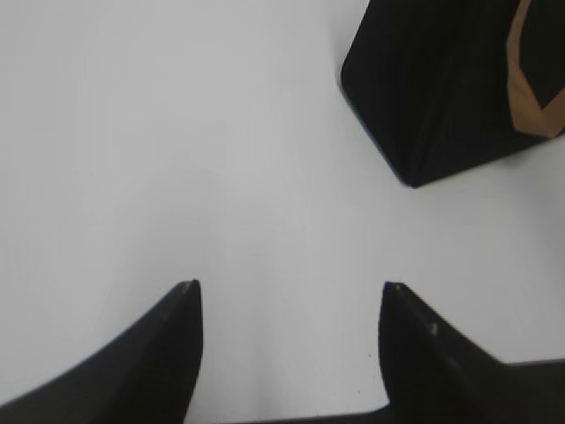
farther from camera: the spot at pixel (x=70, y=46) than the spot at pixel (x=465, y=36)? Answer in JSON. Answer: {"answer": true}
What's the camera's distance to the spot at pixel (x=139, y=21), in millimetres? Answer in JSON. Answer: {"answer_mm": 540}
What depth would a depth sensor at the camera report for the spot at pixel (x=344, y=139), in millimetres? Answer in JSON. Answer: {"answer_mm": 450}
What's the camera depth reading for the spot at pixel (x=82, y=101), in millimetres? Answer in JSON. Answer: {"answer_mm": 459}
The spot at pixel (x=134, y=320) and the spot at pixel (x=281, y=109): which one is nearer to the camera? Answer in JSON. Answer: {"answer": "spot at pixel (x=134, y=320)"}
Calculate the distance from the spot at pixel (x=134, y=320) to the spot at pixel (x=344, y=139). (Unit: millimetres) Answer in JSON. Answer: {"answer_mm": 263}
